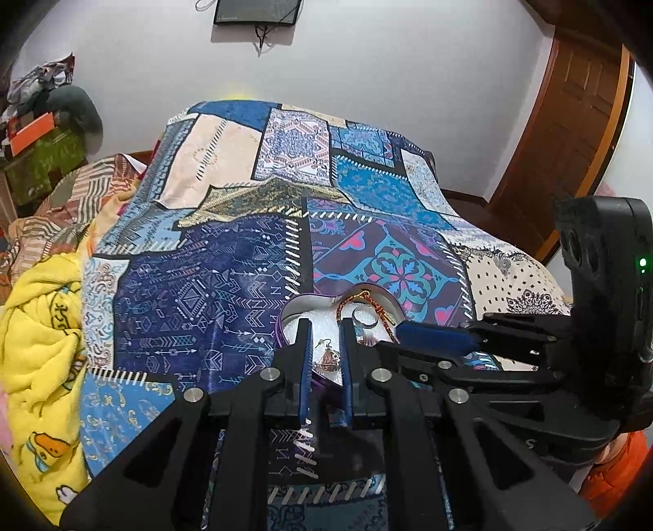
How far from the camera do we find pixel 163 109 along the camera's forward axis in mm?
949

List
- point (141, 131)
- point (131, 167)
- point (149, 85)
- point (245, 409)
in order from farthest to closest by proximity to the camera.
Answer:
point (141, 131) > point (149, 85) > point (131, 167) > point (245, 409)

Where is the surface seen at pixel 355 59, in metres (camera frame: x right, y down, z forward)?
(0.151, -1.100, 1.015)

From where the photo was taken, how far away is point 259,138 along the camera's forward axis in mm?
531

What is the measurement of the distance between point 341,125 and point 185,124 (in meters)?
0.442

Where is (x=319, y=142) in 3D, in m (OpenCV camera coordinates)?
(-0.021, -0.305, 0.584)

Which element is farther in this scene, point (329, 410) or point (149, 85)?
point (149, 85)

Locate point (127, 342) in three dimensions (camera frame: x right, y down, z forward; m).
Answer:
(-0.191, 0.075, 0.173)

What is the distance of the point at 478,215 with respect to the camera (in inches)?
72.30

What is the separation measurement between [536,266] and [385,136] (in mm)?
576

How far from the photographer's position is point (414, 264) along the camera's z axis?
26.6cm

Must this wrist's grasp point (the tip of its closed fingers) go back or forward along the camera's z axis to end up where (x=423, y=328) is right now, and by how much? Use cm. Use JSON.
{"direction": "forward", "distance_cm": 2.2}

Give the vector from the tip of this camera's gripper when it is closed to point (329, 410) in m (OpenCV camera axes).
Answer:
(0.001, 0.068, 0.022)

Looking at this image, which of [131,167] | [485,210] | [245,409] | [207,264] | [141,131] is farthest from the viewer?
[485,210]

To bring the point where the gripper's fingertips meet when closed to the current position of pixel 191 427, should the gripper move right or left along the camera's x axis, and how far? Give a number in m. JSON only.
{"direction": "left", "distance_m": 0.037}

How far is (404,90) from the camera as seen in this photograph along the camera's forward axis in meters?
1.192

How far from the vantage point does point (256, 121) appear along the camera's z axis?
1.803ft

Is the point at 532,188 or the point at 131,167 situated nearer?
the point at 131,167

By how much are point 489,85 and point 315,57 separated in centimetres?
124.9

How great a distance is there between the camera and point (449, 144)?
5.016 ft

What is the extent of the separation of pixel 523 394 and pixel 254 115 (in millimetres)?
711

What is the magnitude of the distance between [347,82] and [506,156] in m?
1.520

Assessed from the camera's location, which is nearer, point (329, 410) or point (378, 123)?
point (329, 410)

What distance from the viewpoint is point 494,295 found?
292 mm

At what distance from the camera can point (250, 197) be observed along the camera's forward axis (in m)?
0.367

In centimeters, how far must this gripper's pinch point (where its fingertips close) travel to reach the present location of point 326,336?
4.8

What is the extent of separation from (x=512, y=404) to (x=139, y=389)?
0.862 feet
